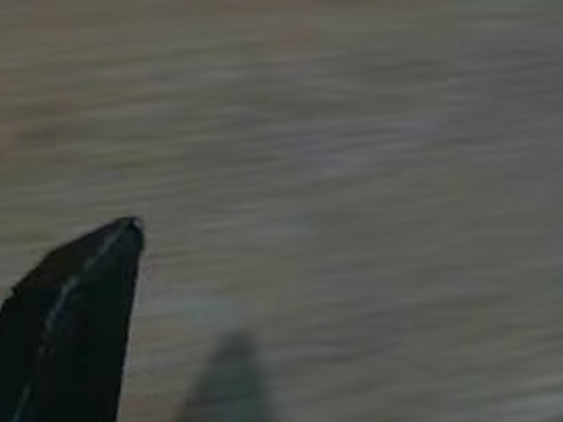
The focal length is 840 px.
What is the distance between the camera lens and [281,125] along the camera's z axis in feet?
0.582

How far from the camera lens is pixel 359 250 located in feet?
0.515

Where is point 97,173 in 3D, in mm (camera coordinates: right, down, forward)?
(-36, -8, 166)

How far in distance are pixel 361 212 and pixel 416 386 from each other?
3.8 centimetres

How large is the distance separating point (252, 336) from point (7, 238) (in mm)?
49

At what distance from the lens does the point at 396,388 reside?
0.457 feet

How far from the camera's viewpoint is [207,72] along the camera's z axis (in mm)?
187

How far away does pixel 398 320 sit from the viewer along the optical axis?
14.8cm

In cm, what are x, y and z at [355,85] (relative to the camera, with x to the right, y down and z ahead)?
(1.7, -2.9, 18.7)

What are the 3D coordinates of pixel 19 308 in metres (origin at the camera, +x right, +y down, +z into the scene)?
(-0.026, 0.009, 0.085)

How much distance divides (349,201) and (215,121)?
0.114ft

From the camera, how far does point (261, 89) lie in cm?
18.5

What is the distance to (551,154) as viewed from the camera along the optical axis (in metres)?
0.176

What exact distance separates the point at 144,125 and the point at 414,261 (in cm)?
6.3

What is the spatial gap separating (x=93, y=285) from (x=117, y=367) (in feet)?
0.048

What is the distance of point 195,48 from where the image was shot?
19.2 centimetres

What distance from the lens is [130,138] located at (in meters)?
0.173
